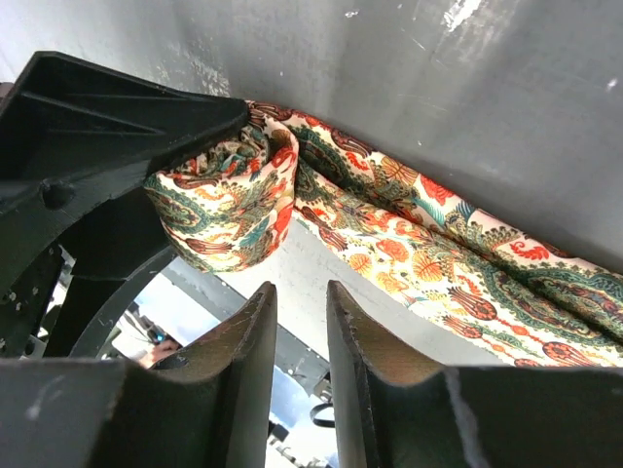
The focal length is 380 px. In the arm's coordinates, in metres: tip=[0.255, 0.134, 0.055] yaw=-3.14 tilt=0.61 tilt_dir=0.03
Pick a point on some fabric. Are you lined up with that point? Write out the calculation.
Fabric: at (537, 306)
Where the gripper would land, going straight down: (347, 234)
Gap right in the image: about 0.074 m
Gap up in the image: about 0.016 m, after correcting for the viewing angle (in raw pixels, the point is below the landing spot)
Image right, in the arm's axes = (cos(yaw), sin(yaw)) = (cos(-3.14), sin(-3.14)) = (-1.000, -0.002)
Image up, in the arm's axes = (-sin(yaw), cos(yaw)) = (0.002, -1.000)
Move = gap right * image right + gap up * image up = 0.074 * (-1.000, -0.002) + 0.016 * (0.002, -1.000) = (-0.074, -0.016) m
New position = tip + move = (0.255, 0.134) + (-0.074, -0.016) = (0.181, 0.118) m
Distance to move = sqrt((-0.074)^2 + (-0.016)^2) = 0.076 m
Lined up (within 0.02 m)? 0.076 >= 0.02, so no
